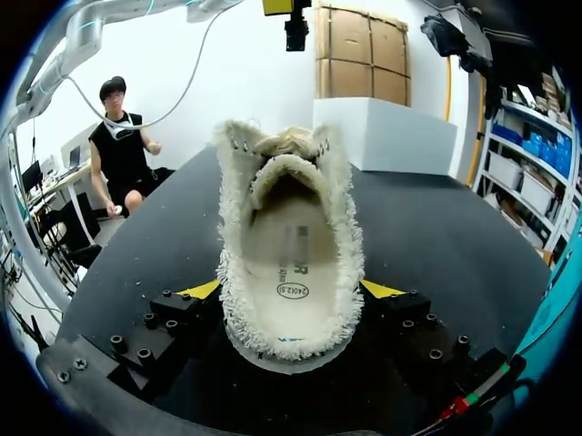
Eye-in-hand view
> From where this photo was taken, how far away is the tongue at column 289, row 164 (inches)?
It's 4.8 in away.
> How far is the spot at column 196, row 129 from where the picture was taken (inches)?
Its depth is about 51.4 in.
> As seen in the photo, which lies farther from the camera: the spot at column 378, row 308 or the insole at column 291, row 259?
Farther: the insole at column 291, row 259
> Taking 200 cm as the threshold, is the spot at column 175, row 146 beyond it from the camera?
no
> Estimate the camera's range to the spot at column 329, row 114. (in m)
Approximately 0.464 m.
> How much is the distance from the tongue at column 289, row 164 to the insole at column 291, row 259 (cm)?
About 6.0 cm.
